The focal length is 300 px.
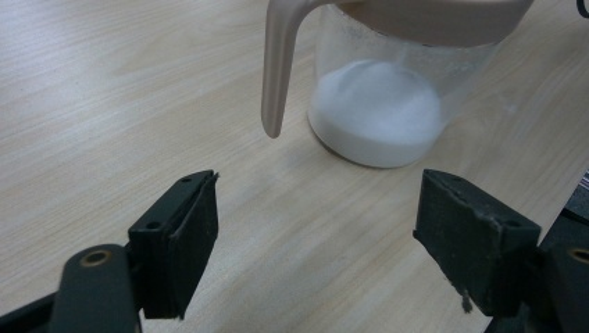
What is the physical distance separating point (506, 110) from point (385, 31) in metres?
0.153

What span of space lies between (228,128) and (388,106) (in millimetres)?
92

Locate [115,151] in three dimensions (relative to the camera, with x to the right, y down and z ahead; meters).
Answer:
(-0.096, -0.008, 0.162)

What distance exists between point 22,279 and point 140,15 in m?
0.210

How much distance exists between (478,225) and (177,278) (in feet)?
0.229

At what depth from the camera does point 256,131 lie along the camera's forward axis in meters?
0.178

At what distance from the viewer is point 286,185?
0.157 m

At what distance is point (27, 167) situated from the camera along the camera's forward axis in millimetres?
152

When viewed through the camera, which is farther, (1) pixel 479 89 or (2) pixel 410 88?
(1) pixel 479 89

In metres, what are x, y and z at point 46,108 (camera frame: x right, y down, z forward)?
(-0.146, -0.034, 0.176)

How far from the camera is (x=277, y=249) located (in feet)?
0.448

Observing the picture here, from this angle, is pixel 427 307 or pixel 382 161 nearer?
pixel 427 307

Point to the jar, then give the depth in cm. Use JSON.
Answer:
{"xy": [389, 104], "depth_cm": 13.3}

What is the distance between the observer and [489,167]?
174 millimetres

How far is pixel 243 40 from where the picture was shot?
233 millimetres

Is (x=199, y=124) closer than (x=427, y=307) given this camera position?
No

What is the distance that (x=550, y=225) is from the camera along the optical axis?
0.152 meters

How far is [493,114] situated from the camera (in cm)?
20.3
